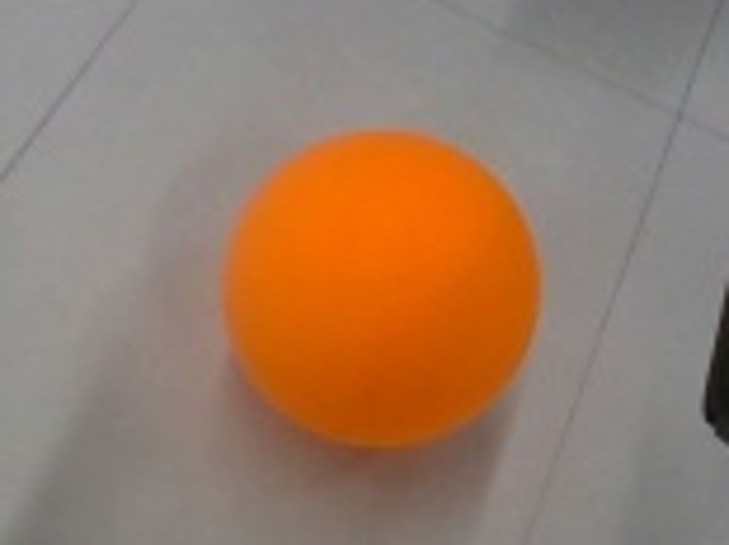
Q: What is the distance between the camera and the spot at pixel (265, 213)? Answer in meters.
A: Depth: 0.122 meters.
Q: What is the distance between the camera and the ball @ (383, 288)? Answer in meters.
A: Depth: 0.116 meters.
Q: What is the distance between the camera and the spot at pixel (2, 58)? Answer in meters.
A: Depth: 0.162 meters.
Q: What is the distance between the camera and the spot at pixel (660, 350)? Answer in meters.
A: Depth: 0.165 meters.
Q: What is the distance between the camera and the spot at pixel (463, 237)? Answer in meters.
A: Depth: 0.121 meters.
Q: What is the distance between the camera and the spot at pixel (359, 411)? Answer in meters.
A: Depth: 0.121 meters.
